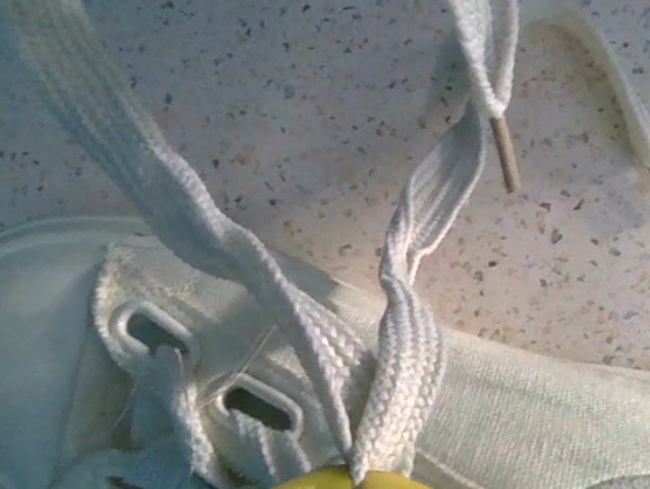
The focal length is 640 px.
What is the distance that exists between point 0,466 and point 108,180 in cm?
9.2

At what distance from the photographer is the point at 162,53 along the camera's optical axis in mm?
213

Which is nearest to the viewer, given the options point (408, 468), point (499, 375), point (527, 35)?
point (408, 468)

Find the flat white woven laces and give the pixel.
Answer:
(398, 326)

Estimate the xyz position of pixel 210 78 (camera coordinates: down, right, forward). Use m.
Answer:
(-0.053, -0.037, 0.210)

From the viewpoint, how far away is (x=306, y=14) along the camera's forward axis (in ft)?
0.685

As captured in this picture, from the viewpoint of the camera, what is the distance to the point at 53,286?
0.158 meters

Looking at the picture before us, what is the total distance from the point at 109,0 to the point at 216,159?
64 mm

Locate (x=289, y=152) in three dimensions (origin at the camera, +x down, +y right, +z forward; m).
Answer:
(-0.029, -0.011, 0.206)

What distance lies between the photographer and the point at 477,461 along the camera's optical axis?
120mm

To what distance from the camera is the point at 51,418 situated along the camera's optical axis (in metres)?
0.157

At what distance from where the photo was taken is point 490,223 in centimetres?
19.8

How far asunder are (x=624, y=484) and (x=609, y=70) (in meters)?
0.132

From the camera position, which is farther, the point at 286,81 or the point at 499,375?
the point at 286,81

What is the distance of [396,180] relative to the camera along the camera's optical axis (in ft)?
0.663

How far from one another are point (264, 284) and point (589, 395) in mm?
73

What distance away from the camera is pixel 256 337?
14.6 cm

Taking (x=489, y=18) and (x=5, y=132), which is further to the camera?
(x=5, y=132)
